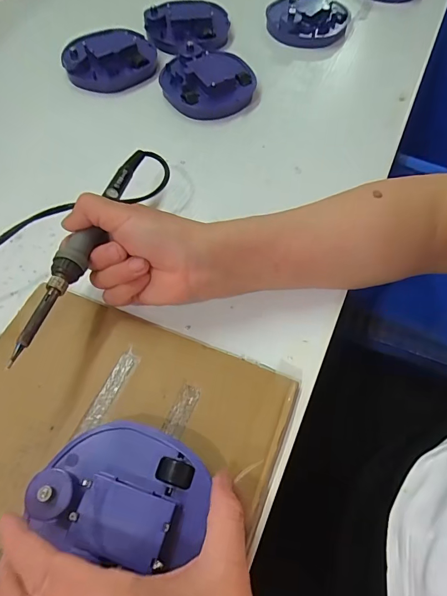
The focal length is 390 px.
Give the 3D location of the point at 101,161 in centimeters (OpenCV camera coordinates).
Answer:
(-12.7, -14.2, 40.3)

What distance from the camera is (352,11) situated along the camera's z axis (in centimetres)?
54.5

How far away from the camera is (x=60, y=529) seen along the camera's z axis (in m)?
0.216

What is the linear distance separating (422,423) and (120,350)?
0.350 metres

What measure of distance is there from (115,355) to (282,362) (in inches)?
5.05

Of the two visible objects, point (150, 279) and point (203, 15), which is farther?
point (203, 15)

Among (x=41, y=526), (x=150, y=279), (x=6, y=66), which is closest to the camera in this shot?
(x=41, y=526)

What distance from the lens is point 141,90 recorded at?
44.3 cm

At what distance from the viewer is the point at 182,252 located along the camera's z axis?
0.889 feet

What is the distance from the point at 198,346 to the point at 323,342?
9.9 centimetres

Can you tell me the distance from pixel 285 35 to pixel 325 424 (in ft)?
1.642

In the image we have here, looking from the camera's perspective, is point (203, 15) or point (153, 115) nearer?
point (153, 115)

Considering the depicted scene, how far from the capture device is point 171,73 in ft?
1.462

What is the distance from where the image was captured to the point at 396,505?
30.0 centimetres

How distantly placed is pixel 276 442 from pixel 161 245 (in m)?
0.158

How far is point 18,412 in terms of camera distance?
0.900 feet

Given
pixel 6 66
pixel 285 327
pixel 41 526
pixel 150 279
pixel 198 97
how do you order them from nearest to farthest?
pixel 41 526 → pixel 150 279 → pixel 285 327 → pixel 198 97 → pixel 6 66

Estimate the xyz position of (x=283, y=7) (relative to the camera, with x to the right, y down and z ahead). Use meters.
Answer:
(0.078, -0.378, 0.504)

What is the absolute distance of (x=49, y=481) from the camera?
0.228 meters

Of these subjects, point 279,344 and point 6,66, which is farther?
point 6,66

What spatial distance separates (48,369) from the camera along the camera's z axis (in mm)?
288

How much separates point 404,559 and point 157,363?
226 mm

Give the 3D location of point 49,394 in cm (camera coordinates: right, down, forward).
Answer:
(-12.6, 7.0, 28.0)
